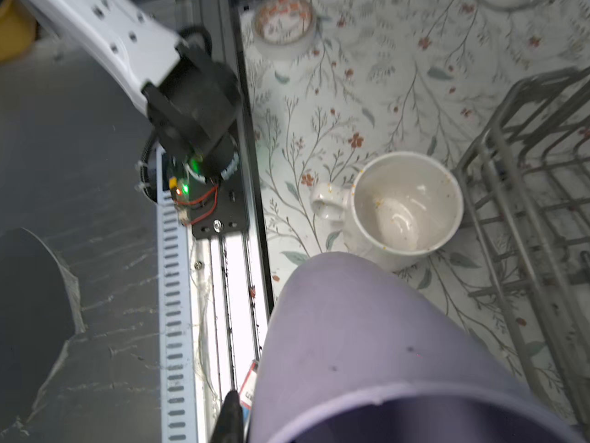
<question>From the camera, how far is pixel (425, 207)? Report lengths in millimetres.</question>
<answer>The depth is 327 mm.</answer>
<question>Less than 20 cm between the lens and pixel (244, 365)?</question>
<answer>No</answer>
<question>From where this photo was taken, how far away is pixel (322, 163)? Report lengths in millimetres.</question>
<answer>Close to 398 mm.</answer>
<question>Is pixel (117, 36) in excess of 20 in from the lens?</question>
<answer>No</answer>
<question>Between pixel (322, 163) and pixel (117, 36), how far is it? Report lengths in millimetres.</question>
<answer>About 249 mm apart.</answer>
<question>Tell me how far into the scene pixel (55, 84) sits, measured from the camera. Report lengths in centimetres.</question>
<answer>Approximately 45.9 cm.</answer>
